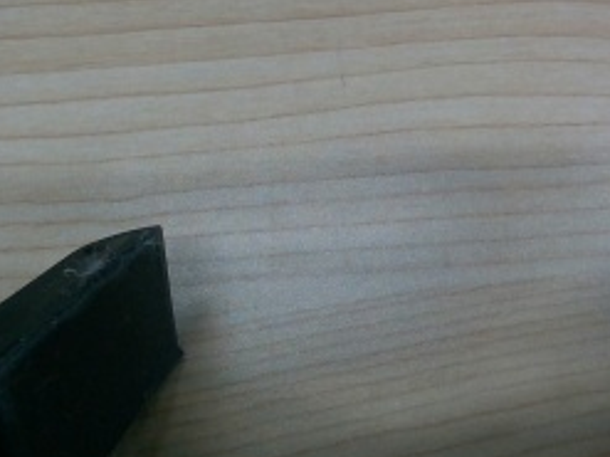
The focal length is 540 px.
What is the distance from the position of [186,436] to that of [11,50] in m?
0.101

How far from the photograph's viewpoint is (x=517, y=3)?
4.93 inches

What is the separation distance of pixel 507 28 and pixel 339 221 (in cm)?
6.4

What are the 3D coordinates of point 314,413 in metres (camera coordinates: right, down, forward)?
(0.002, 0.032, 0.092)

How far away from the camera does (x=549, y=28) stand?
0.121 meters

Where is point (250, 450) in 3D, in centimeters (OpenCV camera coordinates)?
(-0.9, 3.7, 9.1)

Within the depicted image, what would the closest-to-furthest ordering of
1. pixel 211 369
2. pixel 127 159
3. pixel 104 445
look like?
pixel 104 445
pixel 211 369
pixel 127 159

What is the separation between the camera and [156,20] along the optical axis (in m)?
0.136

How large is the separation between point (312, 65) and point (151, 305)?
0.229 ft

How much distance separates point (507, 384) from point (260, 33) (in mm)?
96

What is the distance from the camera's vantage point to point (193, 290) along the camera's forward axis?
4.13 inches

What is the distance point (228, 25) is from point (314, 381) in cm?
8.7

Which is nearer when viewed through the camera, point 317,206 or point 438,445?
point 438,445

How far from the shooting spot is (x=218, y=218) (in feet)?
0.363

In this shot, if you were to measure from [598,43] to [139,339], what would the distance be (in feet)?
0.379

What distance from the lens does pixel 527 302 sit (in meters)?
0.094

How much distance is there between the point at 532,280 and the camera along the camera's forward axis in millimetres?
96

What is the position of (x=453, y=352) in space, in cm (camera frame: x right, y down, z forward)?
(2.6, 2.2, 9.3)

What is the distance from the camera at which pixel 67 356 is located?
0.213 feet

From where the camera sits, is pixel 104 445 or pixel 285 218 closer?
pixel 104 445

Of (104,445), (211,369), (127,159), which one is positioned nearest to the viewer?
(104,445)

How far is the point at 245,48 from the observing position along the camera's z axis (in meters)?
0.129

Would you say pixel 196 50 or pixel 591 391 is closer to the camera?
pixel 591 391
